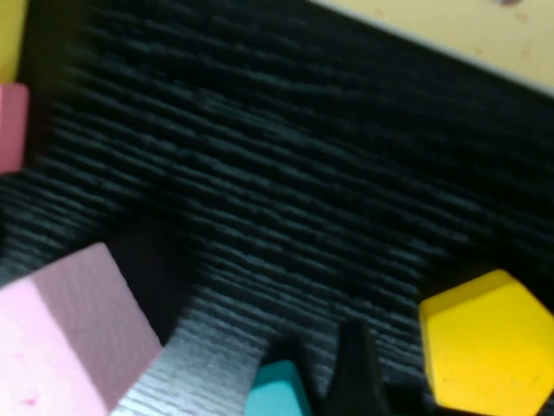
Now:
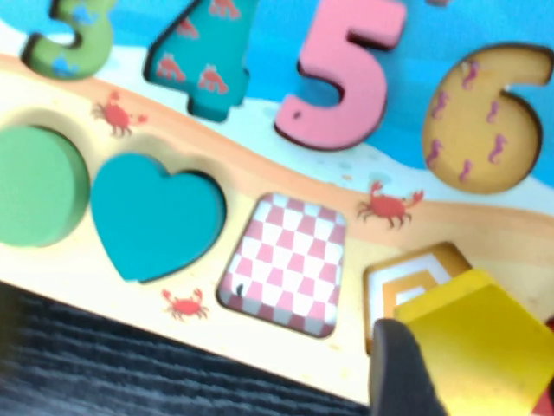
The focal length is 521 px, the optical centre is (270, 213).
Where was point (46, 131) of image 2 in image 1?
out of view
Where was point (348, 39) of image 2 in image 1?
out of view
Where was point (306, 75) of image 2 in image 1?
out of view
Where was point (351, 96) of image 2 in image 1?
out of view
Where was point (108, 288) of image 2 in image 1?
out of view
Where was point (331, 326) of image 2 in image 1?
out of view
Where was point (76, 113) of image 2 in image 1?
out of view
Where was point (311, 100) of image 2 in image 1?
out of view
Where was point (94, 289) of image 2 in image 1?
out of view
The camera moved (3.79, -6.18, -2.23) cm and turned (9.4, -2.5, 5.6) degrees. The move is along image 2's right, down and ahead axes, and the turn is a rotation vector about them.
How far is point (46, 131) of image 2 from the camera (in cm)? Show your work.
Same point in image 1: out of view, so can't triangulate
Depth ≈ 9.9 cm
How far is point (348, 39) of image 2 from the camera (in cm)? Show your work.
Same point in image 1: out of view, so can't triangulate
Depth ≈ 9.3 cm
